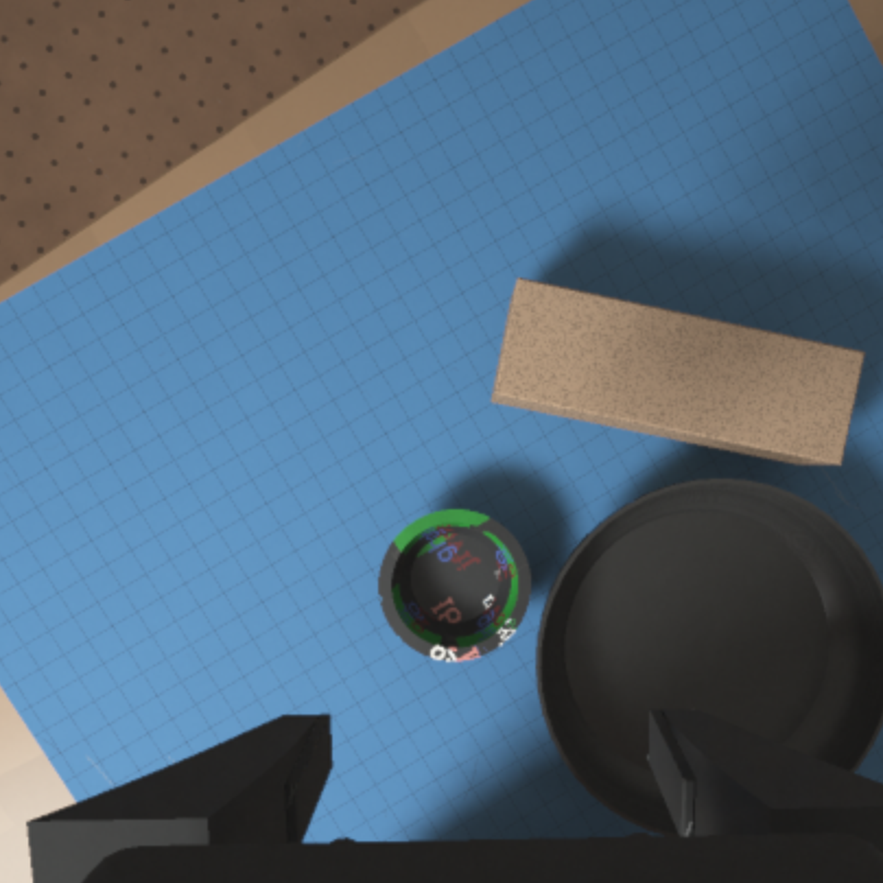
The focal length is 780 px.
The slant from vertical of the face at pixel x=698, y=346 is 90°.
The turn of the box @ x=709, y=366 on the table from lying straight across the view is 11°.
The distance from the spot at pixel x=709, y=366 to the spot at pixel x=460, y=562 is 11 cm.
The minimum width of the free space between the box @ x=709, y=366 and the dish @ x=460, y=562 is 4 cm.
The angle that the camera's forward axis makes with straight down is 2°.
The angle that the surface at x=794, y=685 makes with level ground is 0°.
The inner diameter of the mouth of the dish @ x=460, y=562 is 4 cm.
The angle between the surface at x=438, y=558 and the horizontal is 0°.
